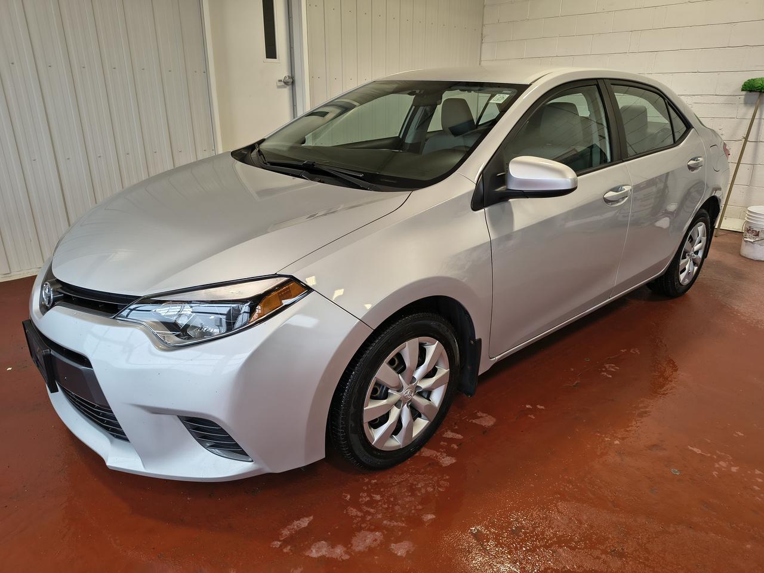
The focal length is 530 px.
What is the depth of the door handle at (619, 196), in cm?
257.7
